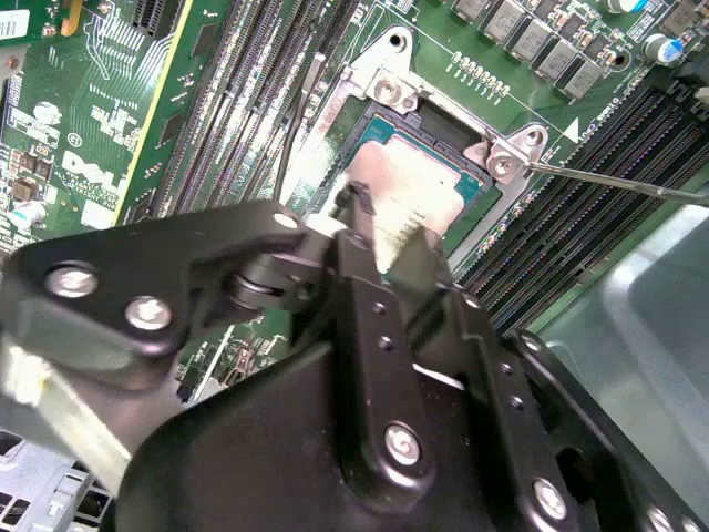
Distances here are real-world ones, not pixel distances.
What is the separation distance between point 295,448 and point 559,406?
0.071 meters

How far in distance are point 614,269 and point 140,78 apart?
19.1 centimetres

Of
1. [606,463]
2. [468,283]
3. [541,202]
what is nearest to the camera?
[606,463]

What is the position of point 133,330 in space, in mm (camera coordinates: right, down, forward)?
(-33, 10, 65)

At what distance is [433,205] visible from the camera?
0.520 ft

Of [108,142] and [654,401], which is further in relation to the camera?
[108,142]

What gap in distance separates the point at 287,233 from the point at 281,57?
0.067 metres

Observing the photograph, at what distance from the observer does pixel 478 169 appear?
15.4 centimetres

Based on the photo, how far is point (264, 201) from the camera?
11.4 centimetres

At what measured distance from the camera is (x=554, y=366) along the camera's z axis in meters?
0.115

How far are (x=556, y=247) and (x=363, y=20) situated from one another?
10.9 cm

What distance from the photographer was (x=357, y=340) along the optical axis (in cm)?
8.0

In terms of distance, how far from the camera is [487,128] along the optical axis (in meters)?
0.148

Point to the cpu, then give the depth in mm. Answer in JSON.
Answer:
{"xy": [409, 188], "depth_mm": 156}

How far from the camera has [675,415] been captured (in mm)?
131

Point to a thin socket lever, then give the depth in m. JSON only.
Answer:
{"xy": [620, 183], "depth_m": 0.113}

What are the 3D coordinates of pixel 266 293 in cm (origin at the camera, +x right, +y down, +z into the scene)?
(-2.1, 0.7, 10.5)

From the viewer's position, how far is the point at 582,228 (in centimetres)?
16.5

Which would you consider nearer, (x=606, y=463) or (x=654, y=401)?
(x=606, y=463)
